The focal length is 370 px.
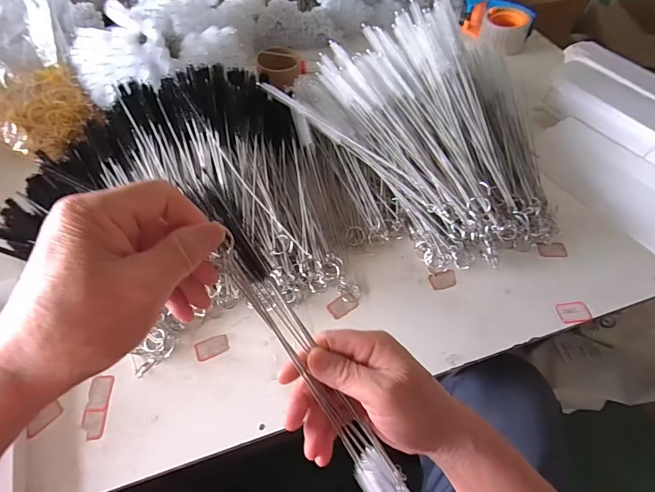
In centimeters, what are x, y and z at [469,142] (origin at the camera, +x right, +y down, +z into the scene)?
(18.6, -13.5, 49.1)

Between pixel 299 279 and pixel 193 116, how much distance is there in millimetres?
254

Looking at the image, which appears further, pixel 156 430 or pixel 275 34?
pixel 275 34

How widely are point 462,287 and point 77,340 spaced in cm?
41.2

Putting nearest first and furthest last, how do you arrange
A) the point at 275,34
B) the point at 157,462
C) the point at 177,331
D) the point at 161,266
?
1. the point at 161,266
2. the point at 157,462
3. the point at 177,331
4. the point at 275,34

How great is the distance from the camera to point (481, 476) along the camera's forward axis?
27.2cm

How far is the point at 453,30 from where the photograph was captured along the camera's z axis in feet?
1.623

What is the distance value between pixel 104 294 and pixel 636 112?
2.504 feet

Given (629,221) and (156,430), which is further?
(629,221)

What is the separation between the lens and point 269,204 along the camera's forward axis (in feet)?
1.513

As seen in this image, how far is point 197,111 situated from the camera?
18.48 inches

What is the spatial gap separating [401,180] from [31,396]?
1.442ft

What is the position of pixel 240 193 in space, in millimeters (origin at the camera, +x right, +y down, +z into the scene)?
(-109, -66, 460)

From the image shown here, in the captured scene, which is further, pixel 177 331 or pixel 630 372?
pixel 630 372

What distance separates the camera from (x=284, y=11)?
2.287 feet

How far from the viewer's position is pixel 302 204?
471mm

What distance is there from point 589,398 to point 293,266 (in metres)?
0.860

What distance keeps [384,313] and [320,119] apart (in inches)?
11.15

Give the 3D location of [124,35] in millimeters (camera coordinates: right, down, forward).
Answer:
(-284, -294, 506)

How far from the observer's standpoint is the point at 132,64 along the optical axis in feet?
1.695

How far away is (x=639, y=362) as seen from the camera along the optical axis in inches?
31.16

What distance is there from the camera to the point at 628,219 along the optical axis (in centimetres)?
56.0

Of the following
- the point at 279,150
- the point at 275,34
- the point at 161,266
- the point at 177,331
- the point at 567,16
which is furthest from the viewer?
the point at 567,16
